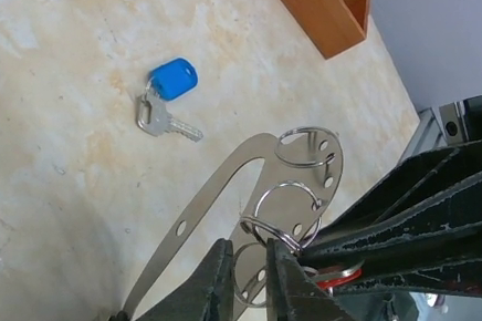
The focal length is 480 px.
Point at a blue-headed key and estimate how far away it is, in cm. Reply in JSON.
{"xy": [166, 90], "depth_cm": 29.8}
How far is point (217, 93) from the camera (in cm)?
34.9
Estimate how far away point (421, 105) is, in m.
0.774
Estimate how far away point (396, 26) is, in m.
0.737
